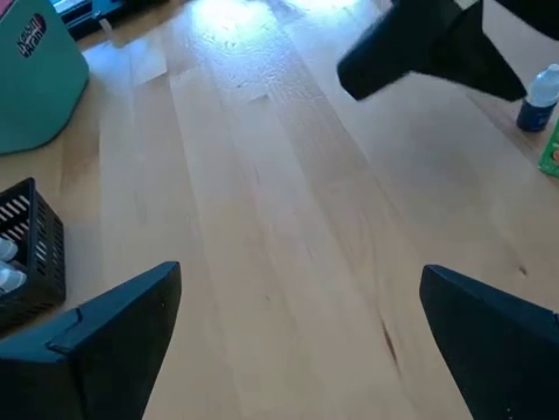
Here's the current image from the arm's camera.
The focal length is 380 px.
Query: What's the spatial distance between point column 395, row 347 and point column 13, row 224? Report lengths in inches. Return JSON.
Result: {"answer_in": 13.3}
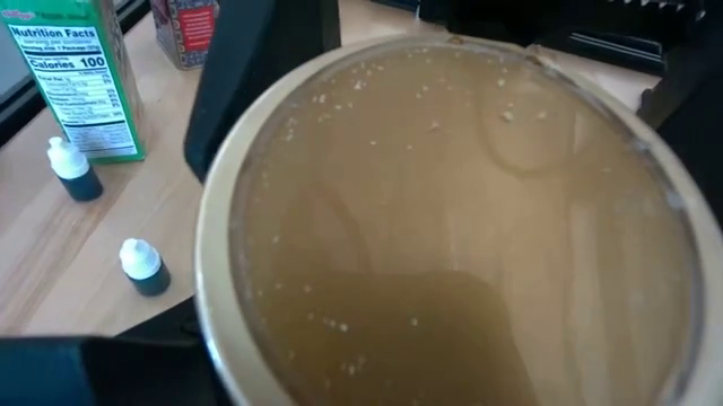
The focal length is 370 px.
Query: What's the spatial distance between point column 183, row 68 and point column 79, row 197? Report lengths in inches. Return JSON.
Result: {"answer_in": 6.3}
